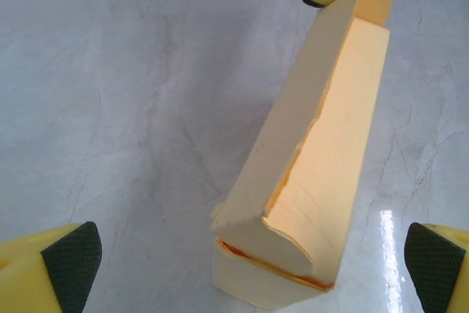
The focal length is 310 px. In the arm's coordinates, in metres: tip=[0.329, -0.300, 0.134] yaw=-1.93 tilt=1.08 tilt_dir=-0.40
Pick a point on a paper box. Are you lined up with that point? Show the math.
Paper box: pixel (280, 225)
Spot straight below the gripper: (252, 244)
Gap right in the picture ≈ 0.008 m
Gap up in the picture ≈ 0.004 m
Picture right, in the arm's axes = (cos(yaw), sin(yaw)) = (cos(-1.93), sin(-1.93)) = (-0.352, -0.936)
Picture up, in the arm's axes = (-sin(yaw), cos(yaw)) = (0.936, -0.352)
Move = gap right × picture right + gap up × picture up = 0.008 × (-0.352, -0.936) + 0.004 × (0.936, -0.352) = (0.001, -0.009) m
Goal = tip + move = (0.329, -0.300) + (0.001, -0.009) = (0.330, -0.309) m
Length of the move = √(0.001² + (-0.009)²) = 0.009 m
Lined up (within 0.02 m)? 0.009 < 0.02, so yes
